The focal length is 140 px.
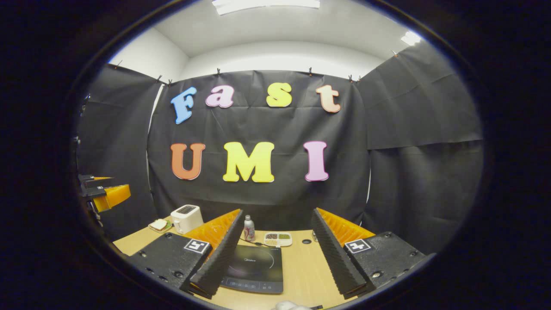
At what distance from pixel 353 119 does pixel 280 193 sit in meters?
0.851

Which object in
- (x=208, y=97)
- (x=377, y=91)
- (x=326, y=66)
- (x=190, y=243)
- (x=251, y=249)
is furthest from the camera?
(x=326, y=66)

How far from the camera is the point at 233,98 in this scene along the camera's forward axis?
1005 mm

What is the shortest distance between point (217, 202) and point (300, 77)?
138.7cm

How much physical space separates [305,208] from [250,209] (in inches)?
15.37

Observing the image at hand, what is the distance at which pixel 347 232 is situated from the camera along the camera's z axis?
0.290 feet

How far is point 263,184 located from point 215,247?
34.55 inches

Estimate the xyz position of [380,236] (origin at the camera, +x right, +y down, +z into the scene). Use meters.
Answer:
(0.073, 0.063, 0.061)

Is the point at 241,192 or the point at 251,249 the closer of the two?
the point at 251,249

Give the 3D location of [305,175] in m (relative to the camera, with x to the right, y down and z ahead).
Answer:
(0.193, 0.141, 0.936)

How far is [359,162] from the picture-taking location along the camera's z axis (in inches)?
34.99

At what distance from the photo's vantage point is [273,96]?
102.0cm

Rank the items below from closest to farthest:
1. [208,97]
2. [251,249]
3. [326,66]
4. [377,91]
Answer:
[251,249] → [377,91] → [208,97] → [326,66]

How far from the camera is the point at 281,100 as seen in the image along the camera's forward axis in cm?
101.7

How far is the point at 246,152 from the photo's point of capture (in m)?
0.961

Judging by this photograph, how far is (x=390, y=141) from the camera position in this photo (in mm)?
663

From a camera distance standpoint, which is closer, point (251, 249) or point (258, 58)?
point (251, 249)

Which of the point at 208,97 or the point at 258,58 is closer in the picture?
the point at 208,97

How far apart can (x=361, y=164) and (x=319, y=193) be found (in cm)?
39.6

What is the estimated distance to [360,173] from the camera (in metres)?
0.873

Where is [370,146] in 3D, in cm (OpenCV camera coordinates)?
(69.1, -9.5, 85.8)

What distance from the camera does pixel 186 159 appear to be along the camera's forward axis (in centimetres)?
92.1

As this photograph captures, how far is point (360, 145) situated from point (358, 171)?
0.226 m
